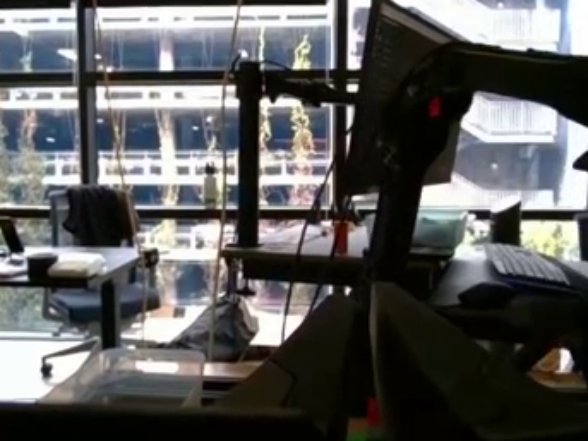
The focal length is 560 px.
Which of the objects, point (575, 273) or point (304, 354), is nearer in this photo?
point (304, 354)

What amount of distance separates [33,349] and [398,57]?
305.8 centimetres

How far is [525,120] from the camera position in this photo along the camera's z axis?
3.309 m

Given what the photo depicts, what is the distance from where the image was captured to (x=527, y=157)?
333.4 cm

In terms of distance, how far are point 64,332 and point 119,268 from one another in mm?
1263

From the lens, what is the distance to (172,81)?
3291 mm

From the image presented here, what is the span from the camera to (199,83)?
329.0cm

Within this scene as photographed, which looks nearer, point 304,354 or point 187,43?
point 304,354

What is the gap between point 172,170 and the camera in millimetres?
3356

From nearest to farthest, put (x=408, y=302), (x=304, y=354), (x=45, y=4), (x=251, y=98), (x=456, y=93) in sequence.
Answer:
(x=304, y=354) → (x=408, y=302) → (x=456, y=93) → (x=251, y=98) → (x=45, y=4)

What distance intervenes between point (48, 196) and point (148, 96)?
2.820 ft

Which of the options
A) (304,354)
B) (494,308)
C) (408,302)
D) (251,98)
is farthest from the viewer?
(251,98)

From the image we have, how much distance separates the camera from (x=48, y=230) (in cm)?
336.4

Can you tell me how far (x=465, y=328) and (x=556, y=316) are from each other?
0.630 m

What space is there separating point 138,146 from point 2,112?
83.7cm

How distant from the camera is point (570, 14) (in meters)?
3.234

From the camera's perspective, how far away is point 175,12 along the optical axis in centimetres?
323.2

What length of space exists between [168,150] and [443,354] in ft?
11.120

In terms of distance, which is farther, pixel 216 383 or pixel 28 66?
pixel 28 66

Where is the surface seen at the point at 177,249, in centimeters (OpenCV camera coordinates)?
(-71.3, 17.9, 339.2)

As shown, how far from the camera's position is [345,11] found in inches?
125.59

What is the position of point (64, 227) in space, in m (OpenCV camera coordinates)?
(-1.348, 0.041, 3.238)

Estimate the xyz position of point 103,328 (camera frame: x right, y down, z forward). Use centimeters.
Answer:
(-80.5, 45.7, 233.8)
